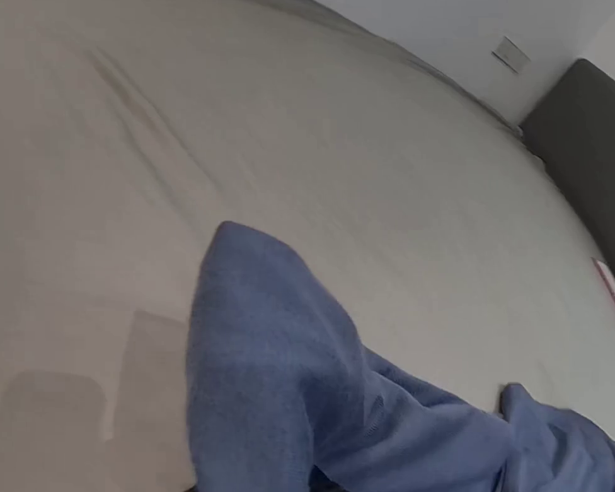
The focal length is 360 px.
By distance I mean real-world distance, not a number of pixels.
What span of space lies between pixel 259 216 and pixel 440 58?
137.7 cm

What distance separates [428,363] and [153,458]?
0.18 metres

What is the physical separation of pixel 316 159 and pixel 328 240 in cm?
10.4

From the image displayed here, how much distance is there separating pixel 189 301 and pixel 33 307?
85 mm

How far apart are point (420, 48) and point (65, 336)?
4.831 ft

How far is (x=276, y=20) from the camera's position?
70.7 centimetres

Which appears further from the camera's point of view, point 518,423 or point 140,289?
point 518,423

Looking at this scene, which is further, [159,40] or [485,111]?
[485,111]

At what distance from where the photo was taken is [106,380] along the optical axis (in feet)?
0.45

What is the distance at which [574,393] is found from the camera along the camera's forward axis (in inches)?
11.85

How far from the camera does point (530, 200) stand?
0.62 m

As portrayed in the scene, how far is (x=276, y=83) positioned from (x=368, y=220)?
238 mm

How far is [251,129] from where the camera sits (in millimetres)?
325

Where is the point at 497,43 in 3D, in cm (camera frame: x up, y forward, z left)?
(84.6, 121.1, -77.4)

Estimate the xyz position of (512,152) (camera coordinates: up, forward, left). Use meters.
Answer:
(0.265, 0.849, -0.541)

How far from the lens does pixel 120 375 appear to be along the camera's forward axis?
0.469 ft

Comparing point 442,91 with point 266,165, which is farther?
point 442,91

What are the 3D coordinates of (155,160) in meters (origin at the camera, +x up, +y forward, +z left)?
(0.066, 0.247, 0.109)

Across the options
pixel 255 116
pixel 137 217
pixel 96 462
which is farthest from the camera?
pixel 255 116

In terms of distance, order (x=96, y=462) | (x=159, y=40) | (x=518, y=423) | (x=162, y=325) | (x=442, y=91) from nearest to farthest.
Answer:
(x=96, y=462)
(x=162, y=325)
(x=518, y=423)
(x=159, y=40)
(x=442, y=91)

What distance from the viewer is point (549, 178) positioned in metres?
0.93

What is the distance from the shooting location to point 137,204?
0.21 m

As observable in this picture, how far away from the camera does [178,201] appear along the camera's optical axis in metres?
0.23
